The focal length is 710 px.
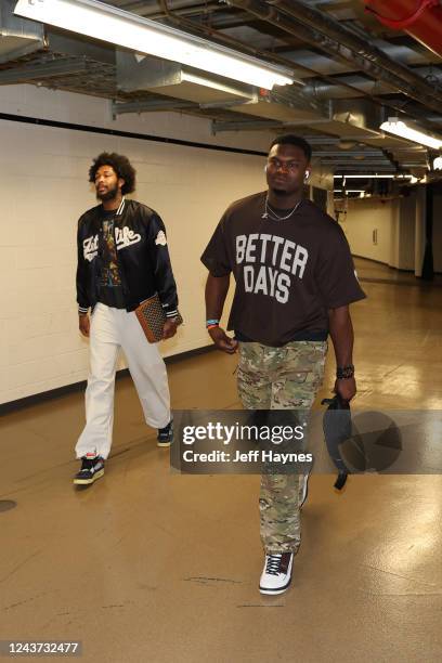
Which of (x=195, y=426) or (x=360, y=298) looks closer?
(x=360, y=298)

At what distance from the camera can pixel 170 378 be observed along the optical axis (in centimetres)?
595

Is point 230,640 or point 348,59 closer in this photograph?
point 230,640

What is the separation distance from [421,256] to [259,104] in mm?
11827

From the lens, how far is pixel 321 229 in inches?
97.3

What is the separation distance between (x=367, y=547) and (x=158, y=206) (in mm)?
4097

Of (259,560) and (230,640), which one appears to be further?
(259,560)

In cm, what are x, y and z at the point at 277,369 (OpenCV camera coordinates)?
(21, 14, 255)

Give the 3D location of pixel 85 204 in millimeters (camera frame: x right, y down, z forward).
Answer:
(-1039, -972, 5402)

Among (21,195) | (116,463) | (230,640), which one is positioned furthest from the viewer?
(21,195)

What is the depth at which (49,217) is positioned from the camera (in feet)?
16.7

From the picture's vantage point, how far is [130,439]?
427cm

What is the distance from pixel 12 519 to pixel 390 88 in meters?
3.66

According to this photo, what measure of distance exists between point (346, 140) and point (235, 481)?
5.13 meters

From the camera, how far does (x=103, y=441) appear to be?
3570 mm

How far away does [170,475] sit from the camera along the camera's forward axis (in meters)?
3.68

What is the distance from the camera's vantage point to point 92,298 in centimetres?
362

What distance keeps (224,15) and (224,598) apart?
3054 millimetres

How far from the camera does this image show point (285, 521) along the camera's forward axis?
256cm

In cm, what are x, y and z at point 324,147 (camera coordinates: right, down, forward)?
(133, -236, 910)

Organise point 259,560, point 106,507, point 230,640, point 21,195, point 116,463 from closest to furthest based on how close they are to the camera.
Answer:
point 230,640, point 259,560, point 106,507, point 116,463, point 21,195

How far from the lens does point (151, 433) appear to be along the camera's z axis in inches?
172

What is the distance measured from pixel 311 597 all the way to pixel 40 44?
8.46ft
